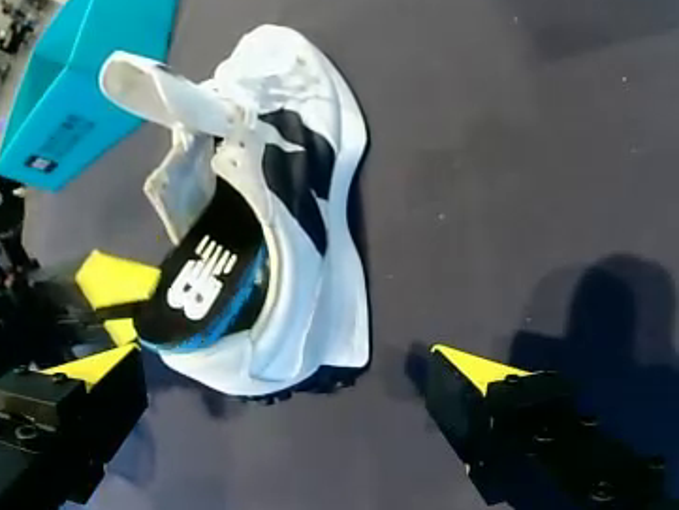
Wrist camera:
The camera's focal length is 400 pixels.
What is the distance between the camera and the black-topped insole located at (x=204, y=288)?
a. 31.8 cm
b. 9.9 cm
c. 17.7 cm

c

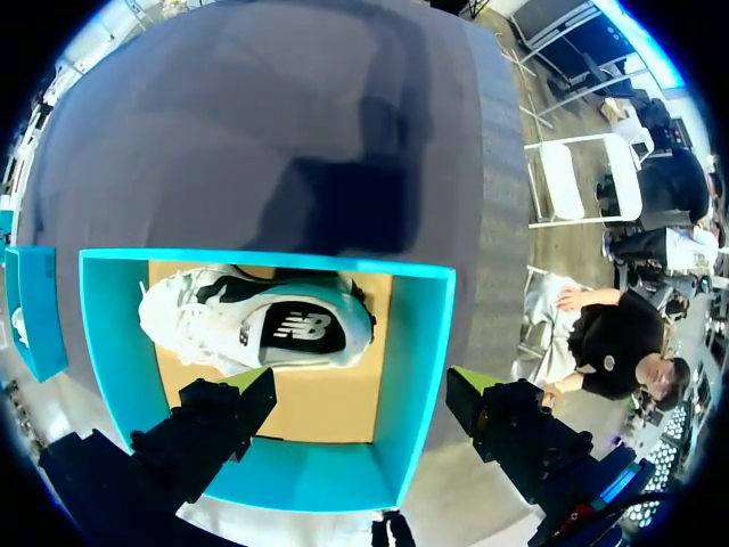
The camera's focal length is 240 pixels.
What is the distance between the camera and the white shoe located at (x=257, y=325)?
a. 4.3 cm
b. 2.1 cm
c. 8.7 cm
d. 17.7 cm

d

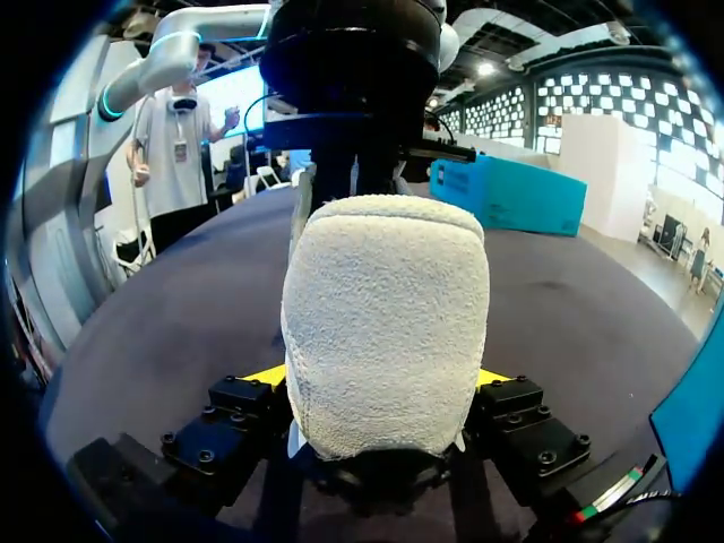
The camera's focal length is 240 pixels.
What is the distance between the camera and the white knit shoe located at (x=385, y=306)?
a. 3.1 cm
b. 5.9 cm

b

